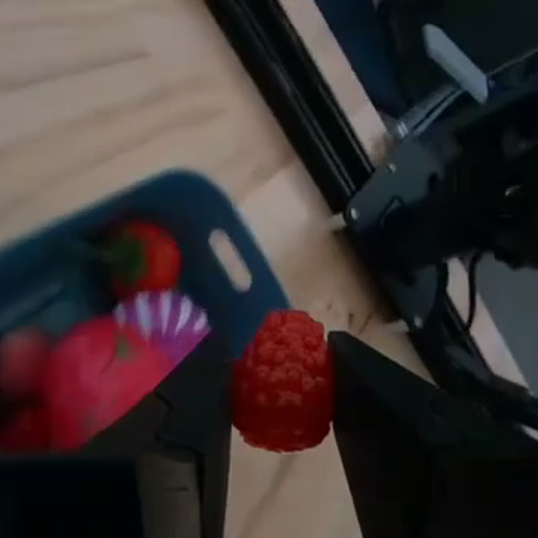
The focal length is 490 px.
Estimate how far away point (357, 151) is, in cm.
44.0
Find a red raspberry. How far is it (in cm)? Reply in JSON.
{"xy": [280, 380], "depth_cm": 9.1}
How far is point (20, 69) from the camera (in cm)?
25.0
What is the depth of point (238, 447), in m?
0.27
